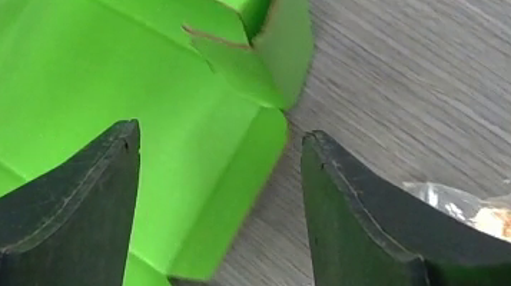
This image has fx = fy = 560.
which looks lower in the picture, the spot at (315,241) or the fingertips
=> the spot at (315,241)
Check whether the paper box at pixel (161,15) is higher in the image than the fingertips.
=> yes
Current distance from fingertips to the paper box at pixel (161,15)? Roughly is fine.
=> 0.09 m
